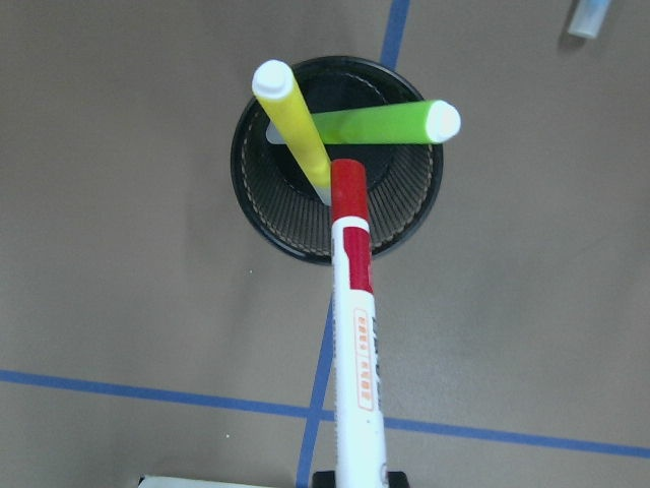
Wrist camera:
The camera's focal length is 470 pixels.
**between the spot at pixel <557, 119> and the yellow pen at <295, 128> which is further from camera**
The spot at pixel <557, 119>, I'd say.

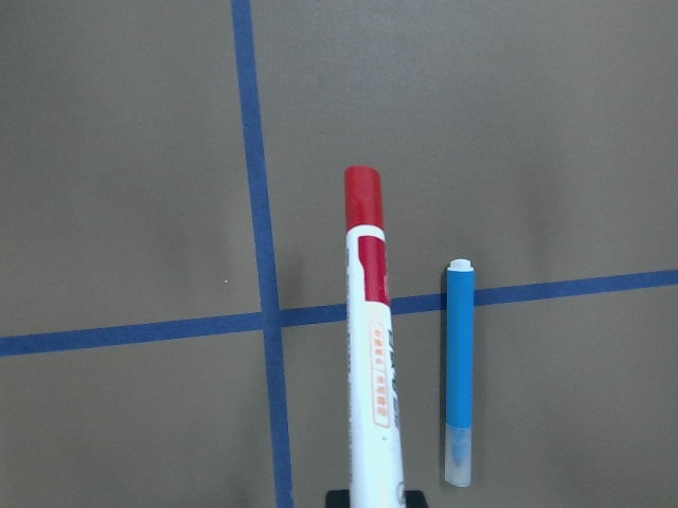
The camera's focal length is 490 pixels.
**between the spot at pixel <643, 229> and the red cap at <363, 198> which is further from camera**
The spot at pixel <643, 229>, I'd say.

